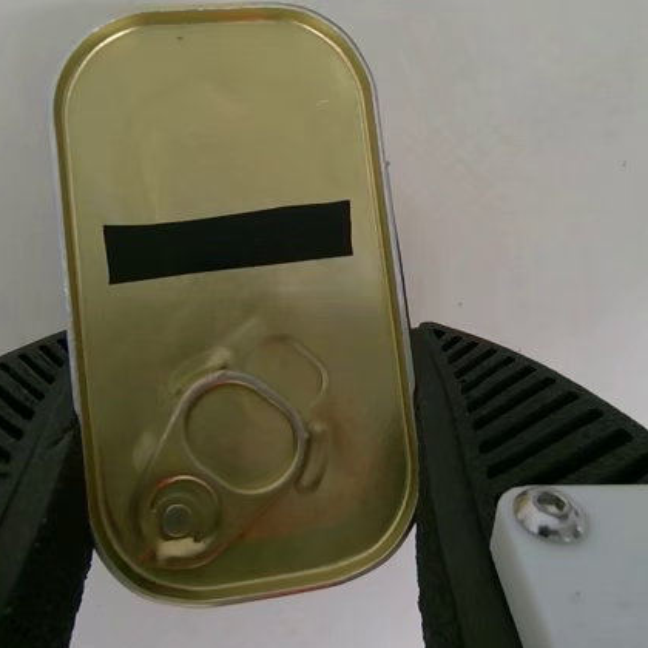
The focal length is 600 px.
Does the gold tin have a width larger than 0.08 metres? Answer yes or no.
No
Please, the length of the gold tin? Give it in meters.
0.101 metres
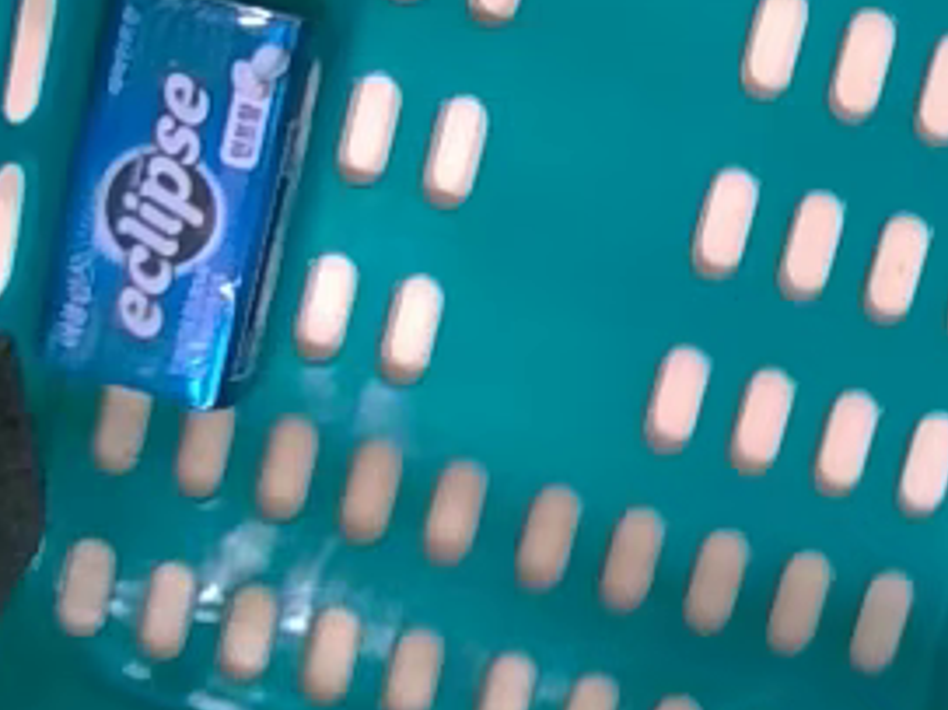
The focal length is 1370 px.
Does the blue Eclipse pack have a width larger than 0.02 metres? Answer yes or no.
Yes
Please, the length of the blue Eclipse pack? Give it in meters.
0.074 metres
